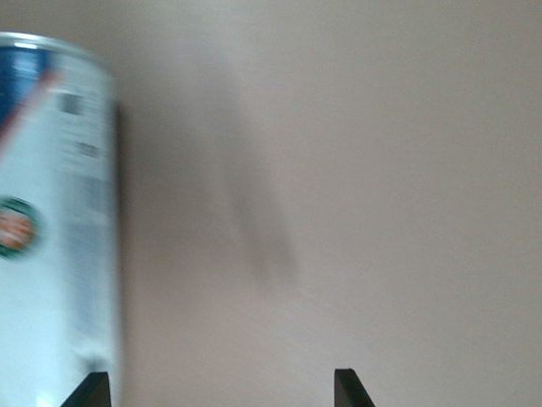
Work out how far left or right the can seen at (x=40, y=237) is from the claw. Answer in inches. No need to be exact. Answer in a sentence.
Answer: Centering the tool tip on the can seen at (x=40, y=237) calls for a sideways translation of 4 inches to the left.
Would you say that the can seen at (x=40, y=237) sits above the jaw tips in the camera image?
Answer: Yes.
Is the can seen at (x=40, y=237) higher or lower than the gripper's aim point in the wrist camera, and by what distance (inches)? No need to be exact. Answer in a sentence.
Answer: From the hand camera's perspective, the can seen at (x=40, y=237) is offset from the gripper centerline by 2 inches up.
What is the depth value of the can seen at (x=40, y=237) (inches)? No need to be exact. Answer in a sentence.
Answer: From the lens, the can seen at (x=40, y=237) is about 7 inches away.
